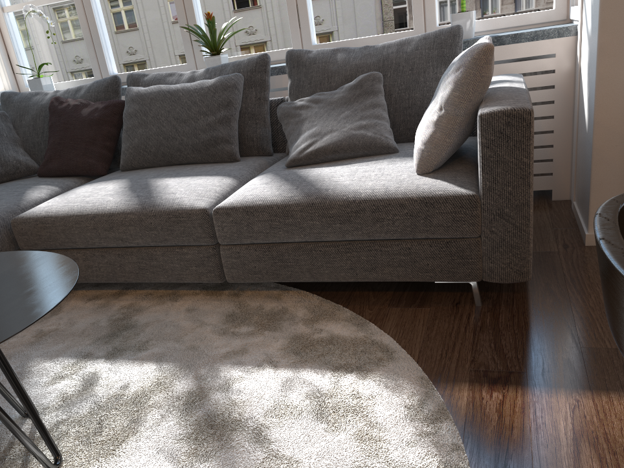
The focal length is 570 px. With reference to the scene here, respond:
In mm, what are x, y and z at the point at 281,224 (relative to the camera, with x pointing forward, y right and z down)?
(2034, -109, -31)

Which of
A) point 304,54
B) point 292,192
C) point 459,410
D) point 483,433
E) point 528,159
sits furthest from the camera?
point 304,54

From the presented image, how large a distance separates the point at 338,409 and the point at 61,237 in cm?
147

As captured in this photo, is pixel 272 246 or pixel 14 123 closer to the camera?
pixel 272 246

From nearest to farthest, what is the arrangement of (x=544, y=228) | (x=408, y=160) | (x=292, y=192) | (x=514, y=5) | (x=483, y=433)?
1. (x=483, y=433)
2. (x=292, y=192)
3. (x=408, y=160)
4. (x=544, y=228)
5. (x=514, y=5)

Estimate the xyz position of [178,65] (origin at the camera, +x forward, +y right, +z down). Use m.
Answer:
(3.59, -0.82, -1.03)

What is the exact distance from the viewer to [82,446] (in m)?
1.48

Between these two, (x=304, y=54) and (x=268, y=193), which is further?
(x=304, y=54)

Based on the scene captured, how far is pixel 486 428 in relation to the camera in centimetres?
136

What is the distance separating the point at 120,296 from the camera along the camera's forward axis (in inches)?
96.6

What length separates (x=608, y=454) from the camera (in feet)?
4.02

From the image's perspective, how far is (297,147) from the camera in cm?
244

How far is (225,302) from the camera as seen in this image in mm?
2245

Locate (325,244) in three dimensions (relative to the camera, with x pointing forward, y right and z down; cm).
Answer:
(203, 5, 4)

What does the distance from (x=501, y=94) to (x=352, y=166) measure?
0.59 m

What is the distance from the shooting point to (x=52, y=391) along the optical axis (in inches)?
69.7

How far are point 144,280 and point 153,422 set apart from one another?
87cm

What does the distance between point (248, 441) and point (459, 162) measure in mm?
1264

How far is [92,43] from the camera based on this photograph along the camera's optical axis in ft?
12.2

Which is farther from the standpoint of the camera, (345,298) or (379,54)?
(379,54)

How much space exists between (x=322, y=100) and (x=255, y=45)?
59166mm

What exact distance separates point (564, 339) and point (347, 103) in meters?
1.34

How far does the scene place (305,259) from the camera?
2057mm
